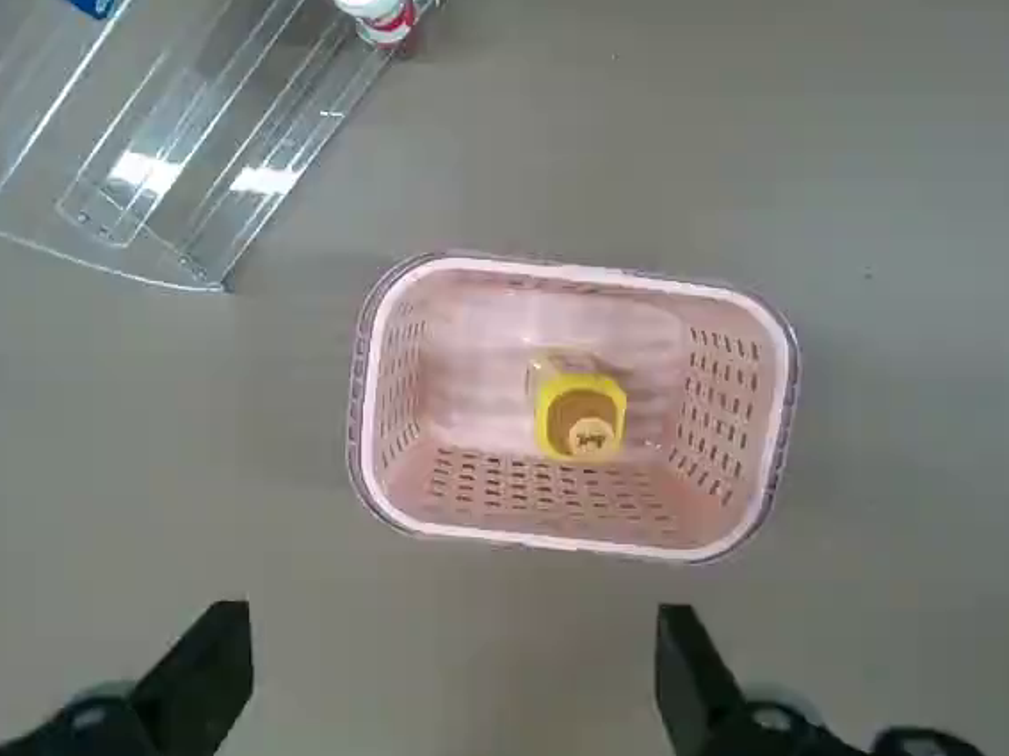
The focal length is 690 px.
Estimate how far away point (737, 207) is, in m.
0.615
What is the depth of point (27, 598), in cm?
67.6
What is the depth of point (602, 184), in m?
0.612
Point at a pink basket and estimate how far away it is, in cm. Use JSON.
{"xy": [445, 461], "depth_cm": 60.6}
